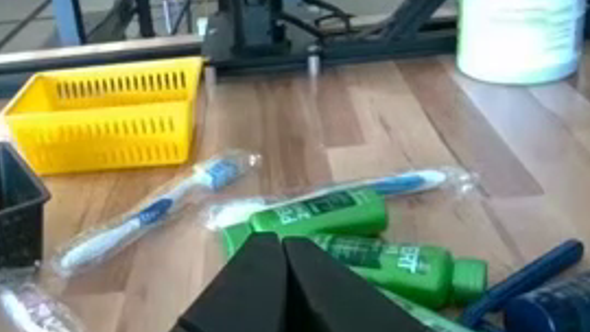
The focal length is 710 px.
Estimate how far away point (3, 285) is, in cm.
41.4
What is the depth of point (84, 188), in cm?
54.9
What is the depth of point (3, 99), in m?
0.781
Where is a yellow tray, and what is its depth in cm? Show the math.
Location: (101, 116)
Endpoints: (10, 127), (193, 109)
Size in the image = sqrt((193 - 10)^2 + (127 - 109)^2) = 184 px
Physical size: about 14.8 cm
Depth = focal length * physical size / size in the image = 710 * 14.8 / 184 = 57.1 cm
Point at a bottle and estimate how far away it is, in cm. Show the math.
Location: (431, 278)
Endpoints: (310, 239), (481, 292)
Size in the image = sqrt((481 - 310)^2 + (292 - 239)^2) = 179 px
Physical size: about 9.3 cm
Depth = focal length * physical size / size in the image = 710 * 9.3 / 179 = 36.9 cm
